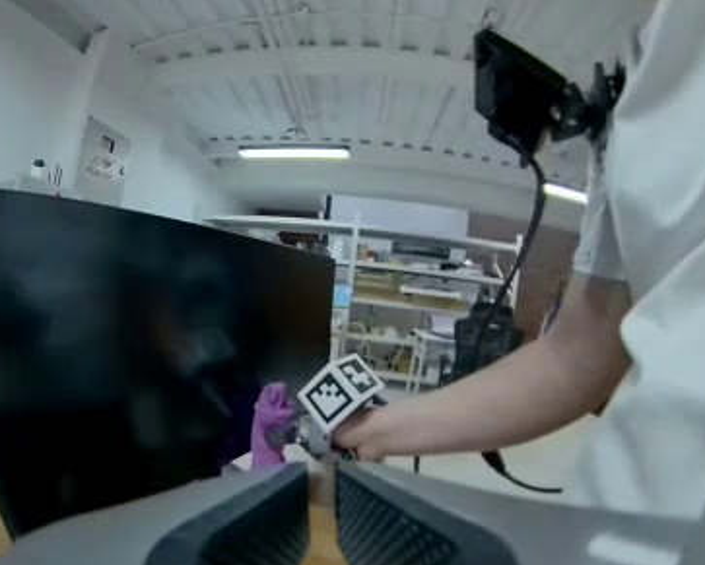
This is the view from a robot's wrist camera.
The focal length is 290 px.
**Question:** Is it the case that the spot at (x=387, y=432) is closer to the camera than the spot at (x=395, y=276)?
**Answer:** Yes

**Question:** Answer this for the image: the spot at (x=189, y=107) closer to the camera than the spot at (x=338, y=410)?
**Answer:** No

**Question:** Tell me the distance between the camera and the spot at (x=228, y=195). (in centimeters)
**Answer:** About 391 centimeters

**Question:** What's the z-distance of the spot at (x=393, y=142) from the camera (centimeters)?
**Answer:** About 320 centimeters

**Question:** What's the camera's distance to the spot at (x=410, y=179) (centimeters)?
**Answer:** About 354 centimeters

